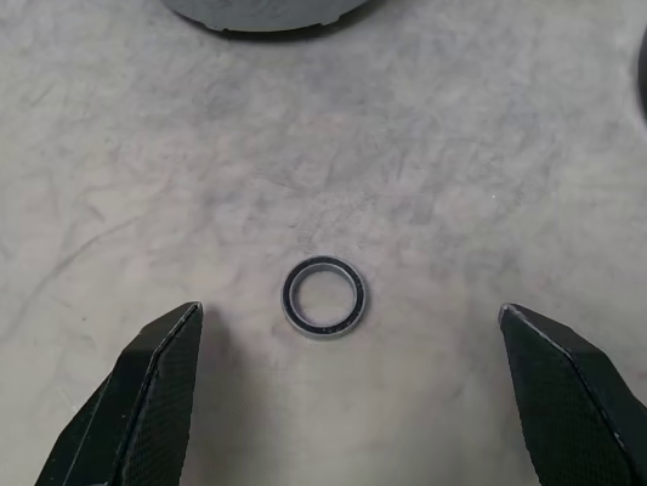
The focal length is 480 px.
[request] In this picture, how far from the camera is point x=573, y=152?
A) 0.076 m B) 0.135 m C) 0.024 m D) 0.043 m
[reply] B) 0.135 m
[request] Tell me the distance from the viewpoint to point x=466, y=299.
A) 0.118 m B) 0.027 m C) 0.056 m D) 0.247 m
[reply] A) 0.118 m
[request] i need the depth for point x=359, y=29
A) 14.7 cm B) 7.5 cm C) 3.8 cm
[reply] A) 14.7 cm
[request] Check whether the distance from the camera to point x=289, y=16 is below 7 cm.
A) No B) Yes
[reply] A) No
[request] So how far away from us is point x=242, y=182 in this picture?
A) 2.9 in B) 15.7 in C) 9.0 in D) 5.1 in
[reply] D) 5.1 in
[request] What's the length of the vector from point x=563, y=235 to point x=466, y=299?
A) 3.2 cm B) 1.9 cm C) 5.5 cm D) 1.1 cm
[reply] A) 3.2 cm
